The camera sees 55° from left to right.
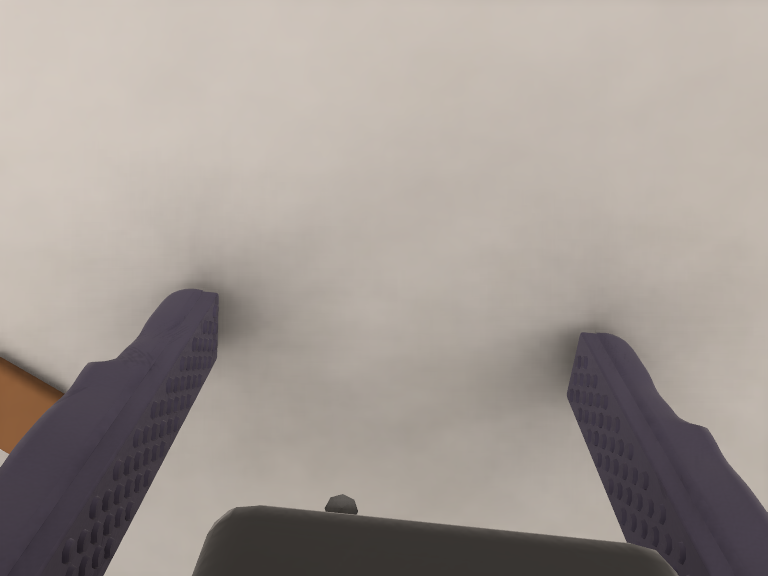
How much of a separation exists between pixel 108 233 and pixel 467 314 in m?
0.084

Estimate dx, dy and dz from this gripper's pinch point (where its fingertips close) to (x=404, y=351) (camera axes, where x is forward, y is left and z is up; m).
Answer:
(0.006, -0.002, -0.002)

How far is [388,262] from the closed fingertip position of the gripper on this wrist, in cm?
1.9

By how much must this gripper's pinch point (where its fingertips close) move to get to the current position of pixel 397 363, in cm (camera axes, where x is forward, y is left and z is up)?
(0.7, 0.0, -0.5)

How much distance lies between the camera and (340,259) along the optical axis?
16.6 cm

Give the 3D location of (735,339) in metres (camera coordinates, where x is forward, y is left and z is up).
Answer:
(0.171, -0.082, -0.012)

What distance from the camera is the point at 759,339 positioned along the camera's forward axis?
0.560ft

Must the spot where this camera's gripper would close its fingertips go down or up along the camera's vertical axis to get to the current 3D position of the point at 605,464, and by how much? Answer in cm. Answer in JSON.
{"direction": "down", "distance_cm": 2.0}

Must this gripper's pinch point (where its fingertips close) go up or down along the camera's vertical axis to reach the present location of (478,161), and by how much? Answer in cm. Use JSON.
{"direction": "up", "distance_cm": 4.0}

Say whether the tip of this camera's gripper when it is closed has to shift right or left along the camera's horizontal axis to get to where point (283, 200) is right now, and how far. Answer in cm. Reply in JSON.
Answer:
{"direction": "left", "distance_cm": 2.5}

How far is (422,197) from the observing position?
161mm

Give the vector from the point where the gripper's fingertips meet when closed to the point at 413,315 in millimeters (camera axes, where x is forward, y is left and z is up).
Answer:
(3, -4, 7)

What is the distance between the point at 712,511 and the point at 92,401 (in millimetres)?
95

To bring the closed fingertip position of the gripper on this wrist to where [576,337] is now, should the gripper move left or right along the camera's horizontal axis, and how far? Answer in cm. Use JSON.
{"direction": "right", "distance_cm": 4.2}

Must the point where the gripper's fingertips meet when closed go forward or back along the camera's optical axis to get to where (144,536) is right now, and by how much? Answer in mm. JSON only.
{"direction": "forward", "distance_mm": 28}

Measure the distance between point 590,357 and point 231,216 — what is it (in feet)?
0.275

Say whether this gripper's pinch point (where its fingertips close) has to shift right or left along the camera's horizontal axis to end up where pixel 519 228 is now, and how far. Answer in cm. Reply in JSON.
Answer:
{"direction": "right", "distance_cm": 2.7}

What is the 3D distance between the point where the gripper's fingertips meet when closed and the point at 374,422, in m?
0.025

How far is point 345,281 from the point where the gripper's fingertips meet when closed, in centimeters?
1.9

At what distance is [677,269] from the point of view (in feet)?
0.541
